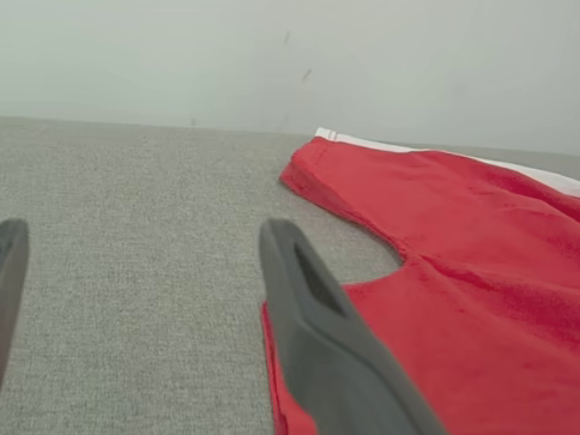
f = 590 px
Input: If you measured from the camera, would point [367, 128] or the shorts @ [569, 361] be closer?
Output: That's the shorts @ [569, 361].
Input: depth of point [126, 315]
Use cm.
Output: Around 26.0 centimetres.
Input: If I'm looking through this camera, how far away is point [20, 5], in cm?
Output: Somewhere near 51.6 centimetres.
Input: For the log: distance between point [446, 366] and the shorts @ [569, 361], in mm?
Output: Around 58 millimetres, point to point.
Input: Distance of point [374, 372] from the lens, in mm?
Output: 78 millimetres.
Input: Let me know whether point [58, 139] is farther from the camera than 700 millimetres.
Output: no
